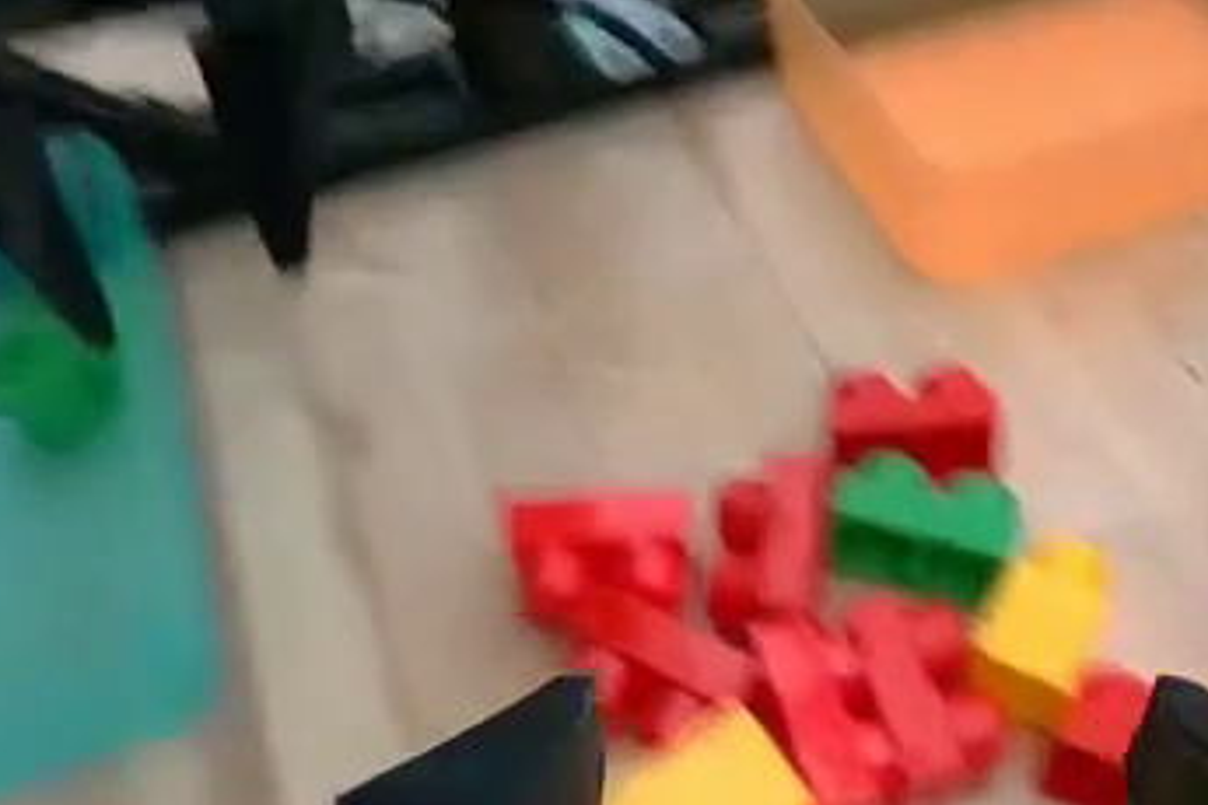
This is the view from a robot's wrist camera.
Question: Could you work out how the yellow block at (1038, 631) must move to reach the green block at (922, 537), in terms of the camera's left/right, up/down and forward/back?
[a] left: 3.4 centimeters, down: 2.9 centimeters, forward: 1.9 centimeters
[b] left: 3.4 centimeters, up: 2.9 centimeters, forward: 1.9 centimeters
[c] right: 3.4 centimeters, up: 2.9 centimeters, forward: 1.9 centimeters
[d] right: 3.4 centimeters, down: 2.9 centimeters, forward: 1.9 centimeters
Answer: b

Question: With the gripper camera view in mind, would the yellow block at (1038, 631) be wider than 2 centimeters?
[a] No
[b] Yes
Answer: b

